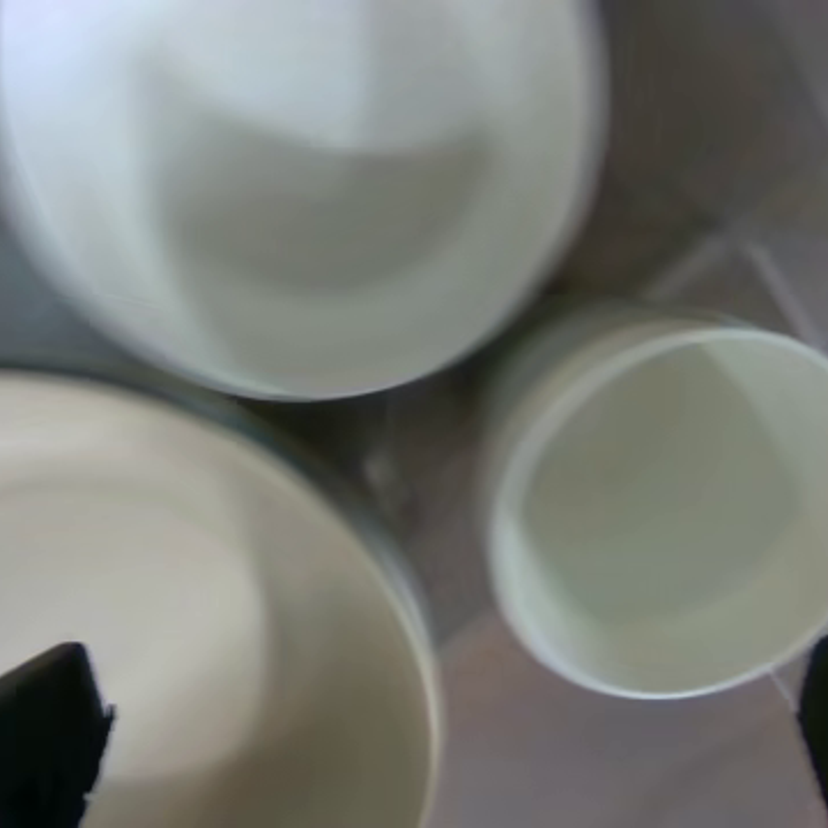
- distance, fingertips to the plate located at 24,601: 18 centimeters.
- L/R of the bowl located at 286,187 w.r.t. gripper: Left.
- end effector to the bowl located at 286,187 axial: 13 centimeters.
